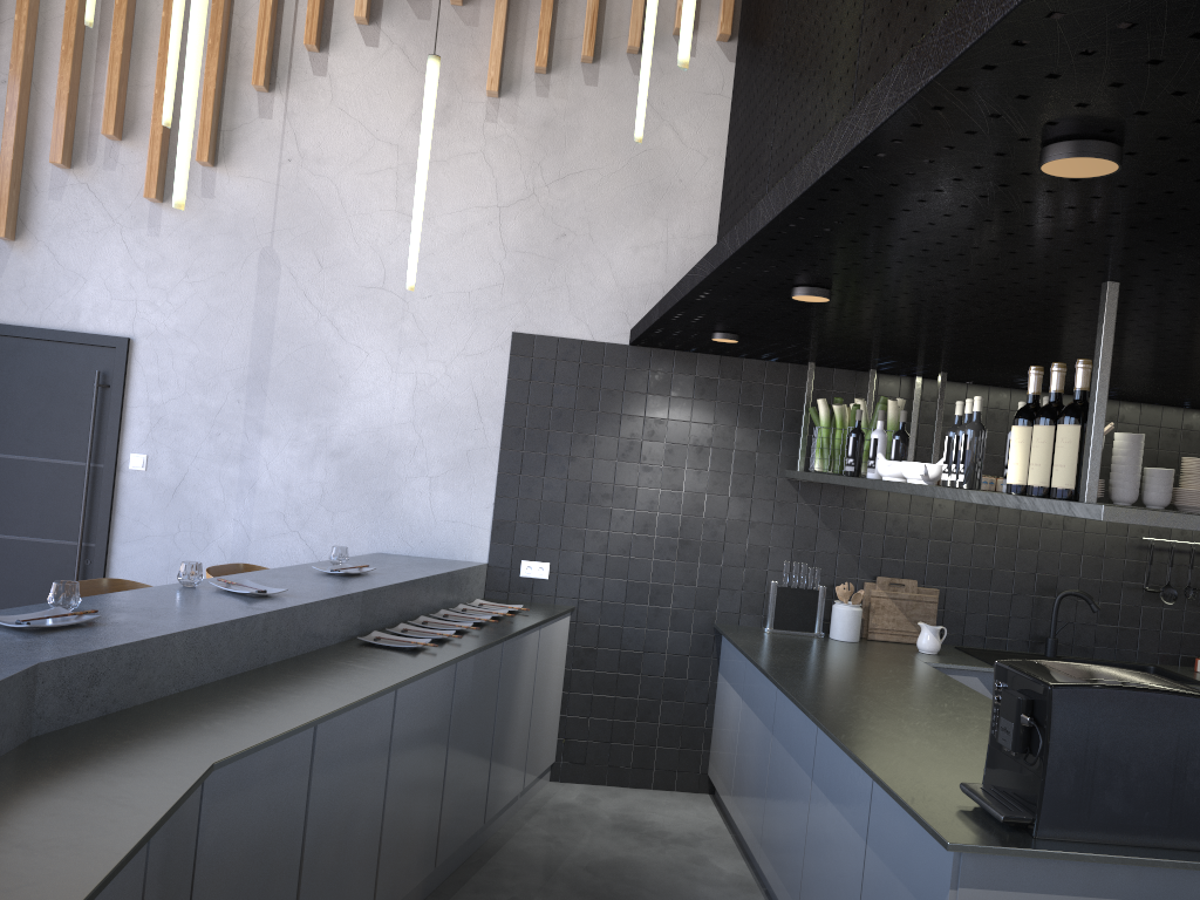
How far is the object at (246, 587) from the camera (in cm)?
377.4
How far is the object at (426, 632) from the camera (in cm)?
419.0
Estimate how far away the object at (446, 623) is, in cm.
440.9
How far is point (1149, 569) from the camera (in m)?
5.471
